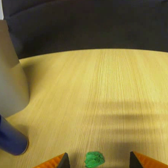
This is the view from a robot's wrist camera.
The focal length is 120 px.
Prompt: Which of the two, the point at <42, 36> or the point at <57, 158>, is further from the camera?
Response: The point at <42, 36>

Prompt: Looking at this photo, what's the depth of the point at <45, 38>? Round it.
Response: 21 inches

Prompt: Tell me the distance from the viewpoint to the point at <12, 37>. Round it.
Response: 19 inches

Prompt: camera to the point at <36, 55> distance pls
Round it.
Response: 23 inches

Prompt: Camera-to-point at <18, 43> range? Round it.
Response: 20 inches

Prompt: In this picture, how far from the camera is the point at <10, 30>? Round it.
Response: 18 inches

Prompt: Determine the distance from the point at <10, 30> to the point at <36, 55>. Round it.
Response: 8 inches

Prompt: How far is it from the point at <45, 38> over to the point at <12, 37>? Round it.
Response: 7 inches

